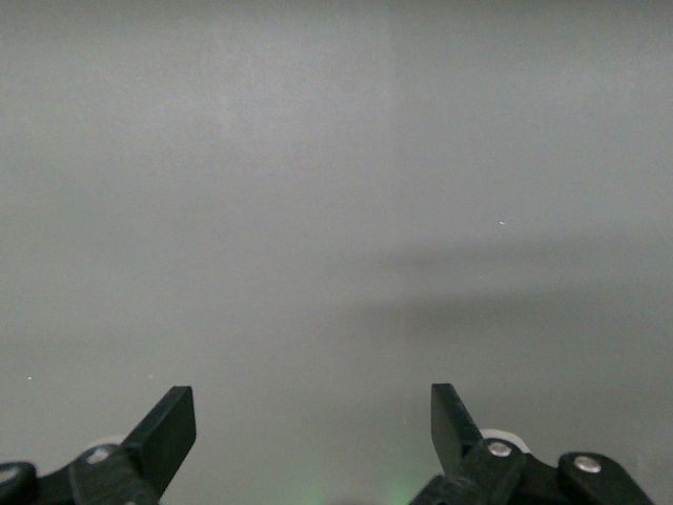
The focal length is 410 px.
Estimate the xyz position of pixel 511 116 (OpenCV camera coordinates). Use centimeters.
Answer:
(21.4, -17.5, 50.5)

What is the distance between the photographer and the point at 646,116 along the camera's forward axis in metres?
0.501

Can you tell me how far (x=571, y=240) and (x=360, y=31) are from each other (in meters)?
0.382

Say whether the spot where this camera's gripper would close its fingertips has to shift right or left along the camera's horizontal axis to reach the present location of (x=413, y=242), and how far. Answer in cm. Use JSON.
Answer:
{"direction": "right", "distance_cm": 10.9}

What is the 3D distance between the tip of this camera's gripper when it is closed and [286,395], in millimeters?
468

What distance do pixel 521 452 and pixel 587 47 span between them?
546 millimetres

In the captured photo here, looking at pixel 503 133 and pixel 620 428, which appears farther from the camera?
pixel 620 428

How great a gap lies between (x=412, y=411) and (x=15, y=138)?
26.00 inches

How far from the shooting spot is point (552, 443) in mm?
613

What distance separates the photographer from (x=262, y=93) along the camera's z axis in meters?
0.506

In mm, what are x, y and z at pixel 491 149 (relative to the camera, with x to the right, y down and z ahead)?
(193, -136, 515)

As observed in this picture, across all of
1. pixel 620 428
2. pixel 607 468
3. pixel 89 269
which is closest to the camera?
pixel 607 468

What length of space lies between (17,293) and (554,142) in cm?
76.0

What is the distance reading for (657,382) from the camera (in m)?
0.585

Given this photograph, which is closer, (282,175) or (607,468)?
(607,468)

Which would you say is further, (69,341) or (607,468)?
(69,341)

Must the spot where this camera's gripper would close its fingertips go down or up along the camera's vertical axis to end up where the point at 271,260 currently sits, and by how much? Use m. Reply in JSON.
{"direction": "up", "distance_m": 0.058}

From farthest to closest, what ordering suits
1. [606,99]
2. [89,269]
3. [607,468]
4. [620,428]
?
[620,428], [89,269], [606,99], [607,468]

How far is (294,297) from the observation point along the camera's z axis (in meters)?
0.567

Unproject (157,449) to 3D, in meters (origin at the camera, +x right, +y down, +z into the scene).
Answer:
(-0.055, 0.058, 0.121)

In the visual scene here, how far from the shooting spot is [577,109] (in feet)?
1.644

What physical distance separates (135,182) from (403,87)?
367 mm

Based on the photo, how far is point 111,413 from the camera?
0.620 meters

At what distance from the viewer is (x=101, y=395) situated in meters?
0.612

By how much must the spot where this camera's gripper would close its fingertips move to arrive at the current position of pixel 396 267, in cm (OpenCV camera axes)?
(8.8, -4.8, 39.0)

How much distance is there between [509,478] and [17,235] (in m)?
0.673

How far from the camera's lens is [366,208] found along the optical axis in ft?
1.759
